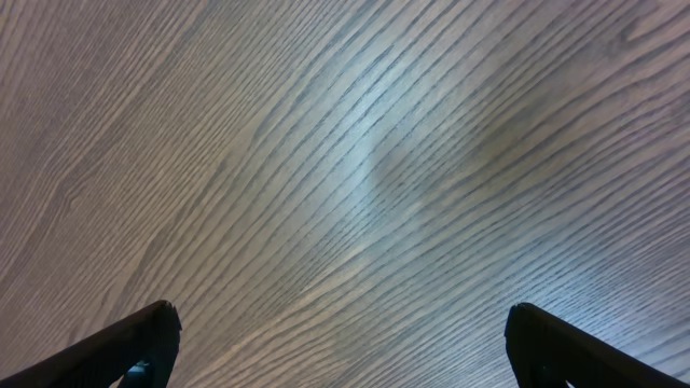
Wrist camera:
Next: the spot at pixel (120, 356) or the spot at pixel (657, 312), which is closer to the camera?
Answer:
The spot at pixel (120, 356).
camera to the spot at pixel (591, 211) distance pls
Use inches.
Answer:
Roughly 8.6 inches.
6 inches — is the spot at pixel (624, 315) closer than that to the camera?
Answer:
No.
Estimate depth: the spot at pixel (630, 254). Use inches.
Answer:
Roughly 8.5 inches.
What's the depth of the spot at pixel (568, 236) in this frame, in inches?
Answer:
Roughly 8.8 inches.
